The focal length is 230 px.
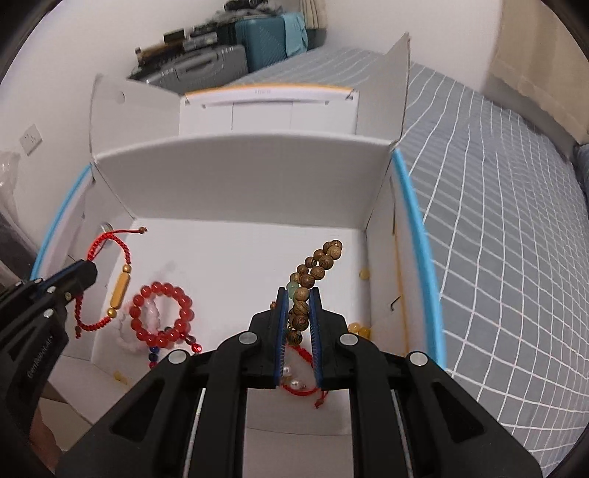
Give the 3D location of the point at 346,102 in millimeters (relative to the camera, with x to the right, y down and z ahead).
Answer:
(81, -246, 346)

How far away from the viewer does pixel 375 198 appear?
0.214 metres

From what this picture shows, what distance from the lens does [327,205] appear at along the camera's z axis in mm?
231

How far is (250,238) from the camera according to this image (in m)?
0.254

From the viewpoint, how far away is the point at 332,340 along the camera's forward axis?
0.262ft

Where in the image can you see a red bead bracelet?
[163, 316]

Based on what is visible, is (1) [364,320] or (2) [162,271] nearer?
(1) [364,320]

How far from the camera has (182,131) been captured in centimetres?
37.3

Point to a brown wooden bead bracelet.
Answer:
[313,272]

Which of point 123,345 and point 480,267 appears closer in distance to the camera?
point 123,345

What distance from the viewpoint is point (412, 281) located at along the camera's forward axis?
0.391 ft

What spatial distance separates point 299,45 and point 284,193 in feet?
3.483

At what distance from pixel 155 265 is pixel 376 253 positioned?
25.2 cm

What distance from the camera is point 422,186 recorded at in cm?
31.9

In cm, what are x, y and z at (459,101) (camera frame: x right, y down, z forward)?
(60.1, -52.5, 58.4)

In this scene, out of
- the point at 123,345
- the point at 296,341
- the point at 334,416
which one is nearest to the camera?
the point at 296,341

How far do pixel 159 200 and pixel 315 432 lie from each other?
304mm

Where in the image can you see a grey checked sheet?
[496,220]

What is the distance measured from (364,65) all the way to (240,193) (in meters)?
0.883

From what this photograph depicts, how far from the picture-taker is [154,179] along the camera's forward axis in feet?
0.687
